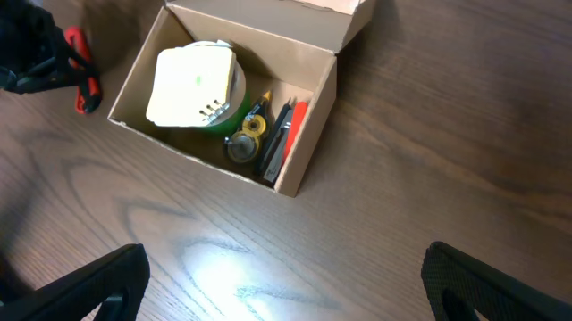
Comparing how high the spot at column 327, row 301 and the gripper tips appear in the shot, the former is lower.
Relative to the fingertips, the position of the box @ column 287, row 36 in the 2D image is higher.
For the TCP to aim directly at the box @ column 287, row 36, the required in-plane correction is 2 mm right and 64 mm up.
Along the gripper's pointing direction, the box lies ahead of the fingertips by 218 mm.
